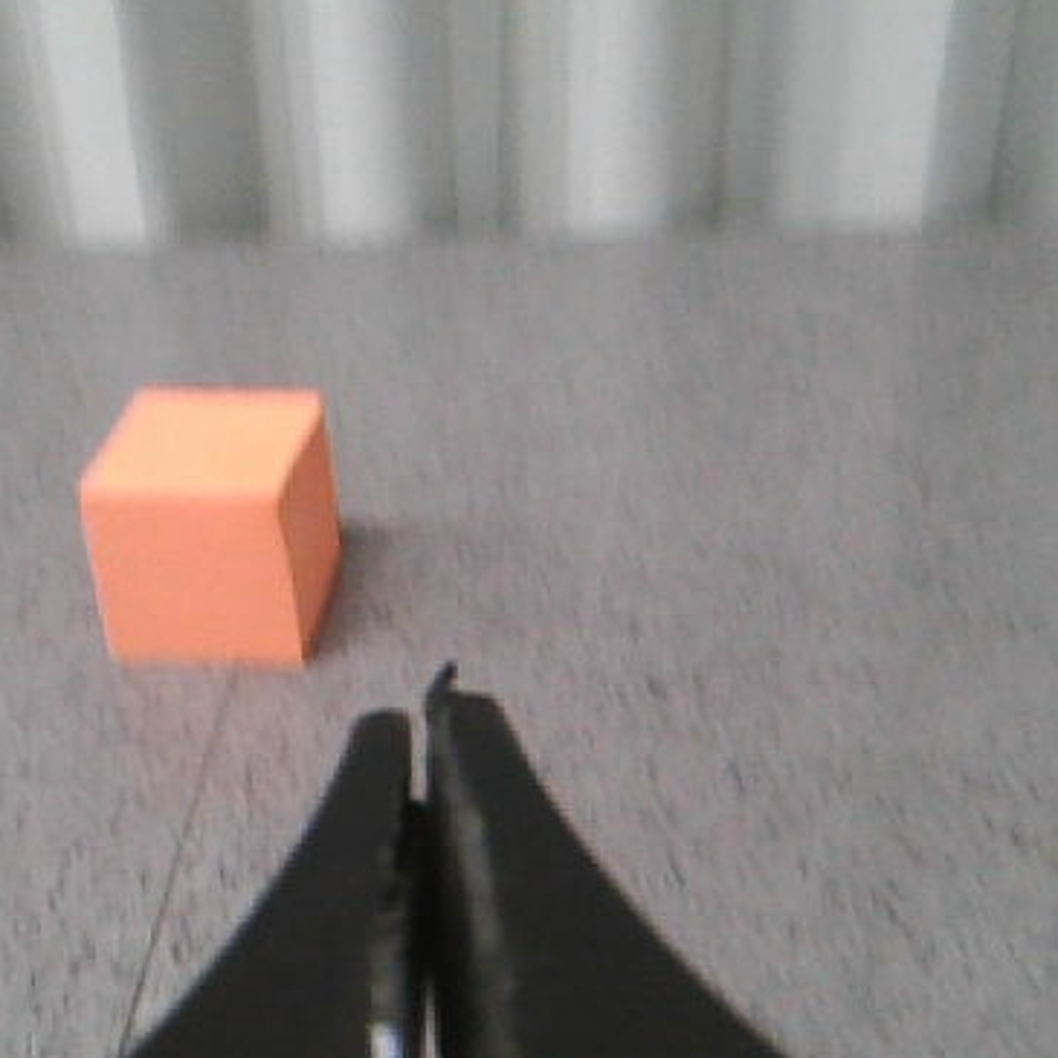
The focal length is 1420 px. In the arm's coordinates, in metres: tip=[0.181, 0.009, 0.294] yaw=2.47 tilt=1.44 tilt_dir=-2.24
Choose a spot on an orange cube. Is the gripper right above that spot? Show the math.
Orange cube: pixel (207, 523)
Spot straight below the gripper: below the image
Gap right in the image ≈ -0.067 m
Gap up in the image ≈ 0.257 m
Image right, in the arm's axes = (cos(yaw), sin(yaw)) = (cos(2.47), sin(2.47)) = (-0.783, 0.622)
Image up, in the arm's axes = (-sin(yaw), cos(yaw)) = (-0.622, -0.783)
Move = gap right · image right + gap up · image up = -0.067 · (-0.783, 0.622) + 0.257 · (-0.622, -0.783) = (-0.107, -0.243) m
Target = tip + move = (0.181, 0.009) + (-0.107, -0.243) = (0.074, -0.234) m
Distance to move = √((-0.107)² + (-0.243)²) = 0.266 m
Lined up (within 0.02 m)? 0.266 ≥ 0.02, so no
